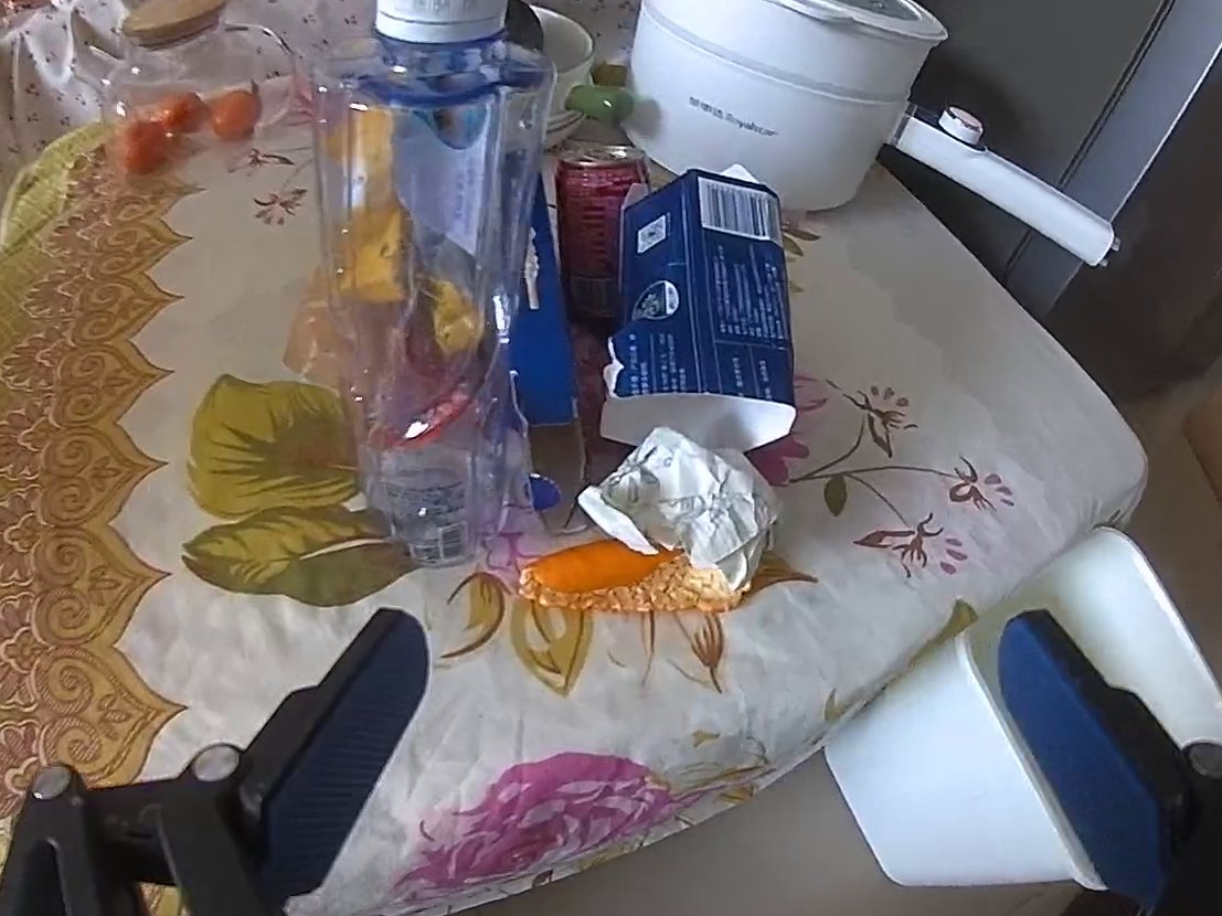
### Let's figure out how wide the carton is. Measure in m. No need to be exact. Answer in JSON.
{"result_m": 0.07}

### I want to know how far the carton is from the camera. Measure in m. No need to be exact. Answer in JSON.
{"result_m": 0.27}

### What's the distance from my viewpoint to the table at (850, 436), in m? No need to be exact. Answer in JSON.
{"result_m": 0.38}

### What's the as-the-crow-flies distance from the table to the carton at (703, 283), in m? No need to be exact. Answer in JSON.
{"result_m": 0.15}

